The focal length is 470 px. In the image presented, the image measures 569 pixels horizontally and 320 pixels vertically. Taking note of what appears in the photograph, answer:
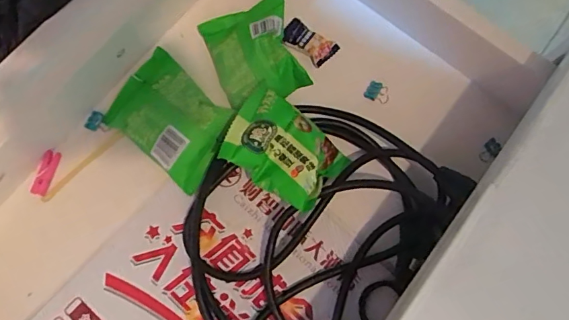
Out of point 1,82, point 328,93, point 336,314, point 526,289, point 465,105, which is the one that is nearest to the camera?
point 526,289

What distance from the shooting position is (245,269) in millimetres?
361

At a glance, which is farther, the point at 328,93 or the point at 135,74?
the point at 328,93

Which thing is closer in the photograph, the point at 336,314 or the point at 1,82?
the point at 1,82

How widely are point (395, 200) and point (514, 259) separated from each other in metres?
0.116

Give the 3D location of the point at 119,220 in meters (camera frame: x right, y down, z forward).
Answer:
(-0.128, 0.047, 0.367)

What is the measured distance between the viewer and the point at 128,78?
0.381 metres

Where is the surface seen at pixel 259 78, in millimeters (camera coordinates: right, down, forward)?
(-20, -63, 367)

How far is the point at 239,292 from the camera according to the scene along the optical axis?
1.170 ft

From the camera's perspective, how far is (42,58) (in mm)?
328

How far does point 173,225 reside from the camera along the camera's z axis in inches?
14.47

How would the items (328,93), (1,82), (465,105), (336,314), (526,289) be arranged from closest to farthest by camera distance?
(526,289) → (1,82) → (336,314) → (465,105) → (328,93)

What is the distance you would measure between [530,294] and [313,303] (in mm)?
150

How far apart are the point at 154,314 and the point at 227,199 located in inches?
3.96

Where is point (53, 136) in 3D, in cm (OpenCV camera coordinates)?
(-18.1, -1.8, 37.0)

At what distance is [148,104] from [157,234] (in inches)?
3.97

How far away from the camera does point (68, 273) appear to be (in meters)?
0.355

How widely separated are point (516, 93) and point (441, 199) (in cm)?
11.1

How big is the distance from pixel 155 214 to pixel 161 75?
110 mm

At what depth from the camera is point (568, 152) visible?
0.296m

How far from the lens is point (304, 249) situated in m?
0.366

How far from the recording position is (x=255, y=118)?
0.352m

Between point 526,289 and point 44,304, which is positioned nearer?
point 526,289
